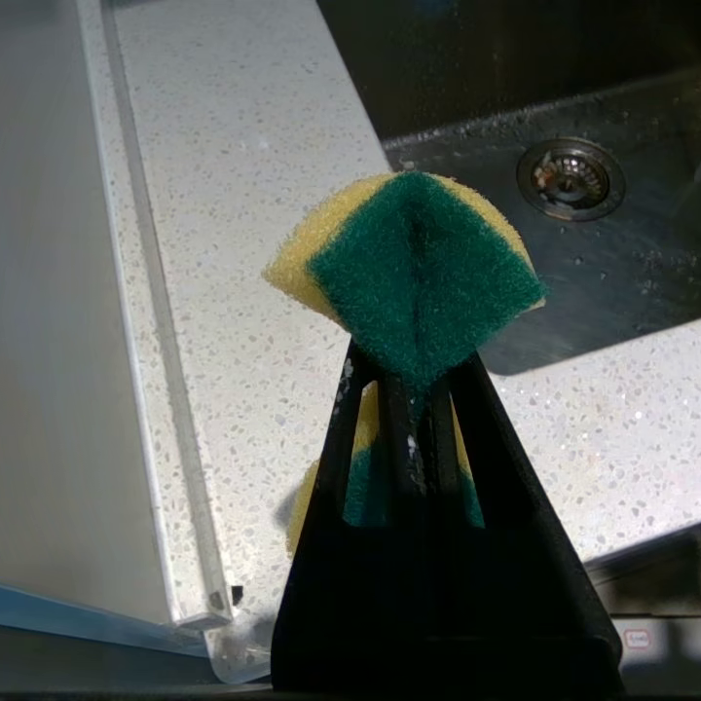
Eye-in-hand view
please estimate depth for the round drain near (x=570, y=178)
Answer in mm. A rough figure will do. approx. 707 millimetres
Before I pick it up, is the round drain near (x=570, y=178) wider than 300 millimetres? no
